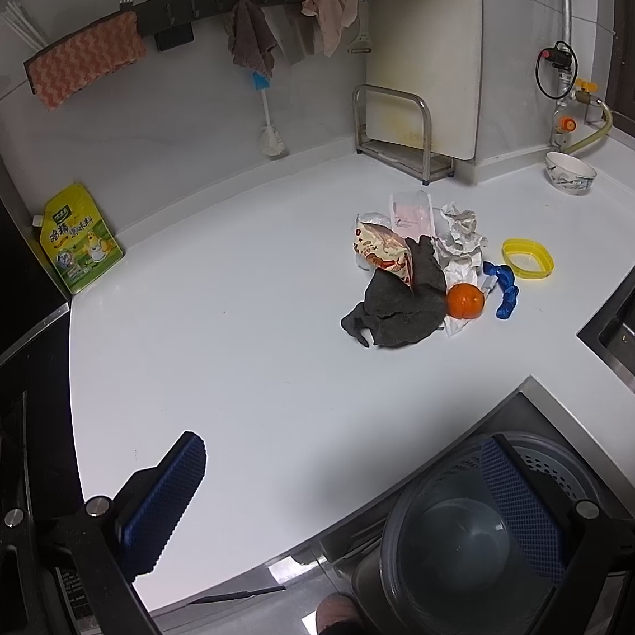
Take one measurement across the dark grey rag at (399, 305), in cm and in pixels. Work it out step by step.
True size ≈ 11.6 cm
Edges: (362, 344), (438, 266)
Size in pixels = √((438 - 362)² + (344 - 266)²) = 109 px
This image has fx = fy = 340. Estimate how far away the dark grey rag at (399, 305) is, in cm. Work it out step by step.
Depth = focal length · true size / size in pixels = 340 · 11.6 / 109 = 36.2 cm
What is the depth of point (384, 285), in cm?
35.4
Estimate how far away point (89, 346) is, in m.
0.40
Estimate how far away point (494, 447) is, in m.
0.10
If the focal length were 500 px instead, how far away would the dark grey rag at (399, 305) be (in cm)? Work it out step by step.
Depth = focal length · true size / size in pixels = 500 · 11.6 / 109 = 53.2 cm
